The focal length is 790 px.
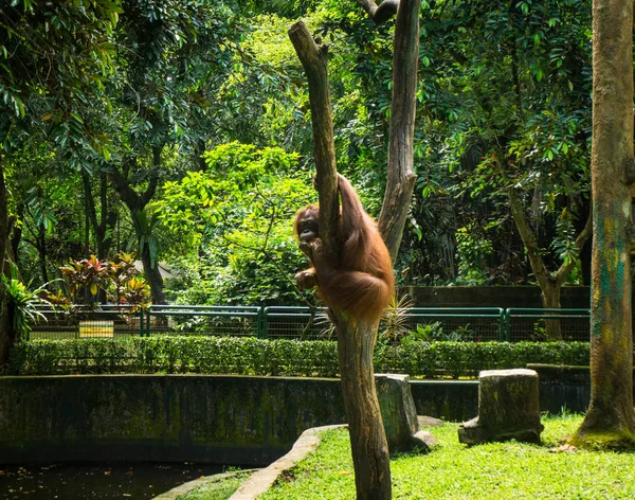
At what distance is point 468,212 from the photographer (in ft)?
50.1

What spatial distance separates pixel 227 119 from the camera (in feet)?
63.2

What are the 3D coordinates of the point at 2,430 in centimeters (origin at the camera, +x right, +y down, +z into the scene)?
(-399, 229, 998)

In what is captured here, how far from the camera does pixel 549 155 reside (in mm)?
8914

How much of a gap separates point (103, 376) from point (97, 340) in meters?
0.65

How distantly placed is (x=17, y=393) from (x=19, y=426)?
0.42 meters

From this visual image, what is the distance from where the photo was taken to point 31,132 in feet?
25.6

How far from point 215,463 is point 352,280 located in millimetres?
6378

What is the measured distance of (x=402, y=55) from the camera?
4.78 metres

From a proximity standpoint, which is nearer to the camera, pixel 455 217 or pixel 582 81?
pixel 582 81

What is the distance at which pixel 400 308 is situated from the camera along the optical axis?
10688 mm

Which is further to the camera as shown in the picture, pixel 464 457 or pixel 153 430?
pixel 153 430

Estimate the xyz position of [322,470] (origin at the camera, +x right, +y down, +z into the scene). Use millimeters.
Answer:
(38, 1738, 6199)

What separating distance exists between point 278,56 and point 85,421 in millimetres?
7890

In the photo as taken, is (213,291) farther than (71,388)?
Yes

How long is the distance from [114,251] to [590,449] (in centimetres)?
2745

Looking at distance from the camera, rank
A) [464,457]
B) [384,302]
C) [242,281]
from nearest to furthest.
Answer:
[384,302]
[464,457]
[242,281]

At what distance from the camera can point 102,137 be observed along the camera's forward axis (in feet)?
22.8

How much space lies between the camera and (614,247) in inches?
255

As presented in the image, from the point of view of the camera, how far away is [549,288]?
11.4 m

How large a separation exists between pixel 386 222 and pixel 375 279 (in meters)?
0.63

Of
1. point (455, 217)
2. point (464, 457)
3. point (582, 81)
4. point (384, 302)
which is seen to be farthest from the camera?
point (455, 217)

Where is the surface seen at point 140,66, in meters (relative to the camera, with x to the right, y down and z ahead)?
(-2.12, -2.19, 9.40)
